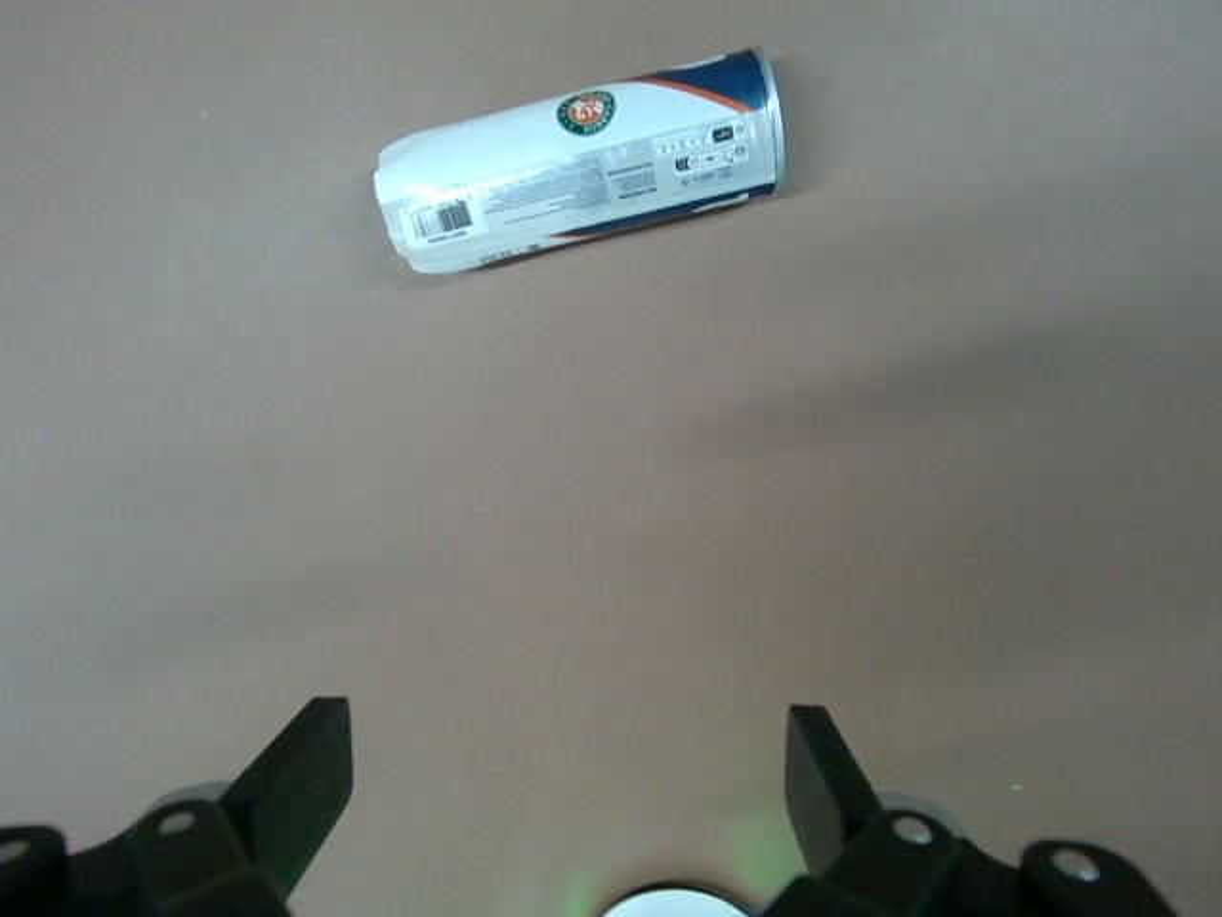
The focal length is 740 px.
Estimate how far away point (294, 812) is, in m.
0.125
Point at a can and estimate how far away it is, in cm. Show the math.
Pixel: (680, 142)
Edges: (385, 214), (780, 117)
Span in the image = √((780 - 385)² + (214 - 117)²) = 407 px
Physical span ≈ 20.7 cm
Distance from the camera = focal length · physical span / span in the image = 740 · 20.7 / 407 = 37.6 cm
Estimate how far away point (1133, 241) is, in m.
0.442
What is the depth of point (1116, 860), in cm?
9.6
